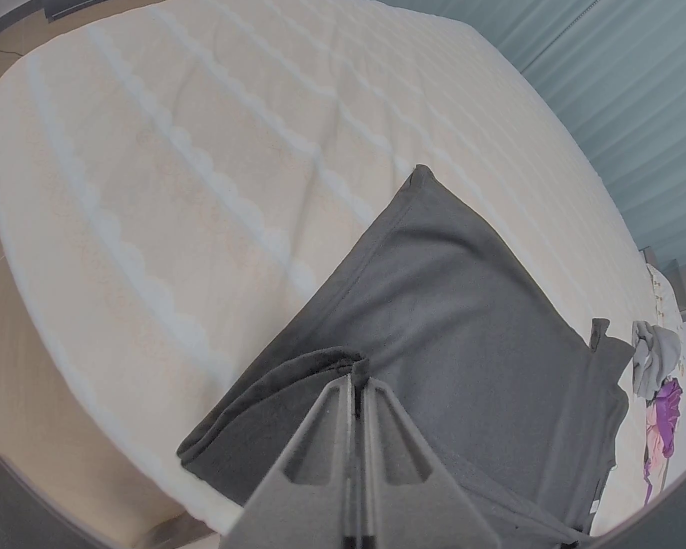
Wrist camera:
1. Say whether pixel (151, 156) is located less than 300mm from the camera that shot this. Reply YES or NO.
YES.
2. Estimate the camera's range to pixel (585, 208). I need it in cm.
Roughly 48.8cm.
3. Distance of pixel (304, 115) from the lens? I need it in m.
Approximately 0.213m.
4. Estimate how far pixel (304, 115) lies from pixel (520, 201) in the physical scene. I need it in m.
approx 0.320m
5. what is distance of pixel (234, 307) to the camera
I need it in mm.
Looks like 151mm.
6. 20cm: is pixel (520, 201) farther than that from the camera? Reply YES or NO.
YES.
